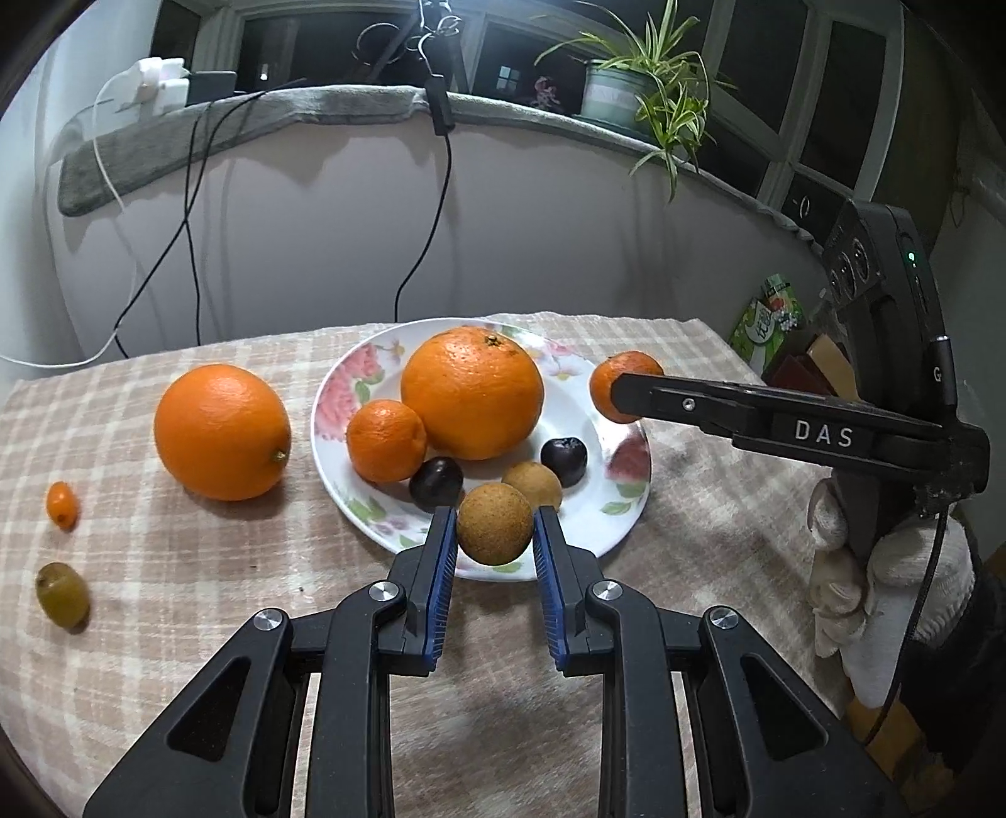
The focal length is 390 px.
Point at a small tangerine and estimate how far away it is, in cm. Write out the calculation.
Position in the image: (385, 441)
Endpoints: (375, 399), (398, 482)
Span in pixels = √((398 - 375)² + (482 - 399)²) = 86 px
True span ≈ 3.6 cm
Distance = focal length · true span / span in pixels = 390 · 3.6 / 86 = 16.3 cm
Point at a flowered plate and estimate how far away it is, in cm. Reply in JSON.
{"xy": [620, 504], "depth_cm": 17.8}
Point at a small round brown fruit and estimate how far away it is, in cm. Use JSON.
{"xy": [494, 524], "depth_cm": 10.9}
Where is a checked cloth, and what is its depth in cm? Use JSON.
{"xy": [189, 567], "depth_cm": 13.1}
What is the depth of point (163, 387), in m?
0.195
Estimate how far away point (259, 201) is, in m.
0.299
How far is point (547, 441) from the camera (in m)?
0.229
